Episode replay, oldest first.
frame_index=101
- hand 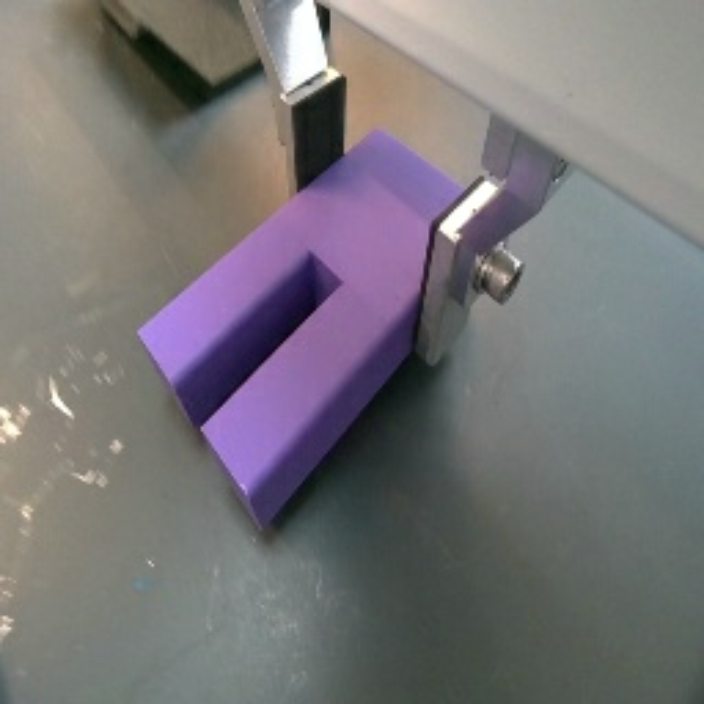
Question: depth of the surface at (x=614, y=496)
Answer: It's roughly 13.0 centimeters from the lens.

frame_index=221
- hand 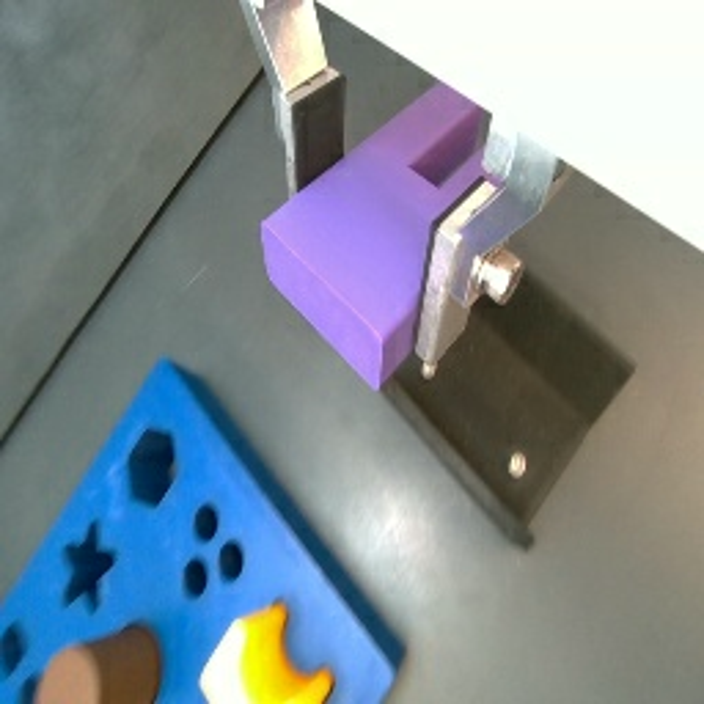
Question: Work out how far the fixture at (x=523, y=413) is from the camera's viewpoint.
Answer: Around 28.7 centimeters.

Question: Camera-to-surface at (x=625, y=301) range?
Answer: Roughly 29.2 centimeters.

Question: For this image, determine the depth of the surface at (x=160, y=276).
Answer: That's 40.1 centimeters.

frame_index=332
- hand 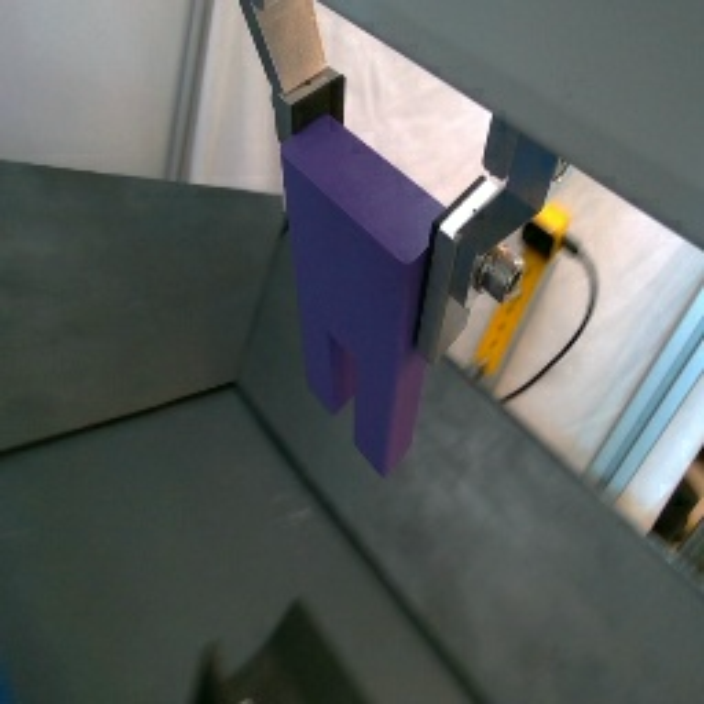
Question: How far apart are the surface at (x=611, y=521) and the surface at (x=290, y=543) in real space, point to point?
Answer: Around 33.9 centimeters, point to point.

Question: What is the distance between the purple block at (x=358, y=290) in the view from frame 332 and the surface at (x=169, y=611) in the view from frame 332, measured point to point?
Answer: About 33.1 centimeters, straight-line.

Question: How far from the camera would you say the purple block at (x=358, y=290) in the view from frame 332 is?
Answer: 12.6 centimeters from the camera.

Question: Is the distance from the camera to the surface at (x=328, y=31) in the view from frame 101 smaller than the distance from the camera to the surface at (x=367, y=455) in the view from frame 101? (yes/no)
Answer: No.

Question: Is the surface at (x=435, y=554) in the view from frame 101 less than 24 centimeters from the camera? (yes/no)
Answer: Yes.

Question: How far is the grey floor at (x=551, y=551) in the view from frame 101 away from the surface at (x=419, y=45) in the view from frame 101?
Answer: Somewhere around 10.7 centimeters.

